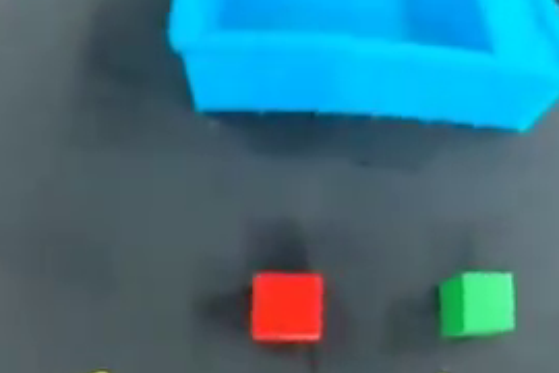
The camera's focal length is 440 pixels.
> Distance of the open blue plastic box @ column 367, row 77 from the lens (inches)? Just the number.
8.7
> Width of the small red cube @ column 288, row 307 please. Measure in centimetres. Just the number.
3.3
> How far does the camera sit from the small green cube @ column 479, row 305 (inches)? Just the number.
7.8
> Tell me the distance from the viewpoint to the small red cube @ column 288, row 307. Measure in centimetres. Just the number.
19.6
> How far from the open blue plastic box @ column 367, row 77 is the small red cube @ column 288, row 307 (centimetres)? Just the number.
12.6
